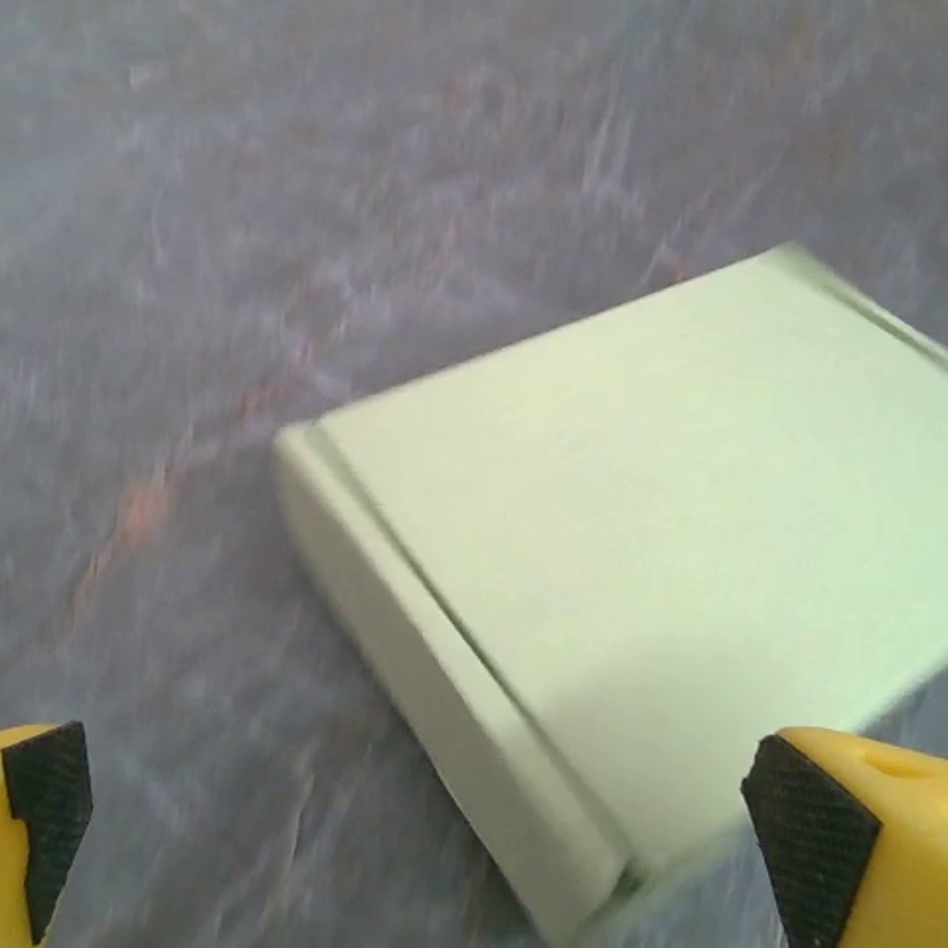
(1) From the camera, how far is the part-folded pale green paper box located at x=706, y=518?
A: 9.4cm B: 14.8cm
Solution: B
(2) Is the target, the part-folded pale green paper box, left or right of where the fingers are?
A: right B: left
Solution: A
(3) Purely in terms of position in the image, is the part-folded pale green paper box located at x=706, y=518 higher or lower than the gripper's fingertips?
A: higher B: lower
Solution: A
